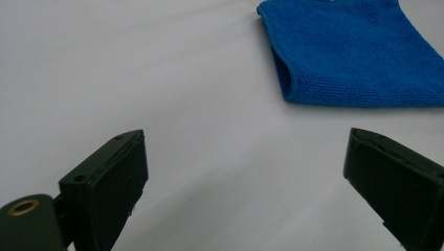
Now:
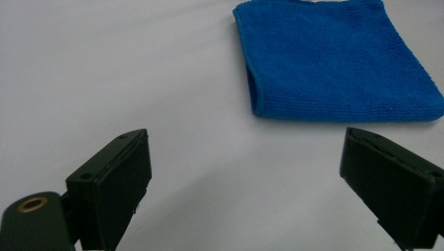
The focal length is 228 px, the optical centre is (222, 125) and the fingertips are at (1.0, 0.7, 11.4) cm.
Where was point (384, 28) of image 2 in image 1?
[400, 23]
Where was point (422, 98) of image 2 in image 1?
[442, 83]
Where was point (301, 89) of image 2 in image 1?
[330, 75]
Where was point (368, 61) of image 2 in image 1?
[387, 52]
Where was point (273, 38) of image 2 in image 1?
[297, 31]
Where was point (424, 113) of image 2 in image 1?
out of view
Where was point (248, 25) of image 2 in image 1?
[274, 20]
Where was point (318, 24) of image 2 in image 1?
[338, 19]
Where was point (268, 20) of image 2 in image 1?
[291, 15]
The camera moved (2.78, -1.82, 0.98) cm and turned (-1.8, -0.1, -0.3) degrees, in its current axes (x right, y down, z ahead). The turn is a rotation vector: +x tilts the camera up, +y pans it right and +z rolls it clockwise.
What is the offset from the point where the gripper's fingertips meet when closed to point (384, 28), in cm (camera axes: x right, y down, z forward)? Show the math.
Same point in image 1: (400, 23)
Lens distortion: small
With the camera's turn undone = (400, 23) rotated by (1.8, 0.1, 0.3) degrees = (404, 15)
Shift in x = 404 - 384 = 20 px
Pixels from centre = 404 - 222 = 182 px
Depth = (focal length · move right - pixels from centre · move ahead) / shift = (228 · 2.78 - 182 · 0.98) / 20 = (633.84 - 178.36) / 20 = 455.48 / 20 = 22.8 cm
Right of the camera ≈ 16.4 cm
Down from the camera ≈ -9.8 cm
Offset = (right, down, depth) - fingertips = (16.4, -9.8, 22.8) - (1.0, 0.7, 11.4) = (15.4, -10.5, 11.4) cm
If I closed now, would that point be between the fingertips? no
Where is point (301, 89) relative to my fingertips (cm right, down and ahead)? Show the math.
Same point in image 1: (330, 75)
Lens distortion: small
With the camera's turn undone = (330, 75) rotated by (1.8, 0.1, 0.3) degrees = (332, 68)
Shift in x = 332 - 301 = 31 px
Pixels from centre = 332 - 222 = 110 px
Depth = (focal length · move right - pixels from centre · move ahead) / shift = (228 · 2.78 - 110 · 0.98) / 31 = (633.84 - 107.8) / 31 = 526.04 / 31 = 17.0 cm
Right of the camera = (x - centre x) · depth / focal length = (301 - 222) · 17.0 / 228 = 5.9 cm
Down from the camera = (y - centre y) · depth / focal length = (89 - 125) · 17.0 / 228 = -2.7 cm
Offset = (right, down, depth) - fingertips = (5.9, -2.7, 17.0) - (1.0, 0.7, 11.4) = (4.9, -3.4, 5.6) cm
If I closed now, would that point be between the fingertips? no
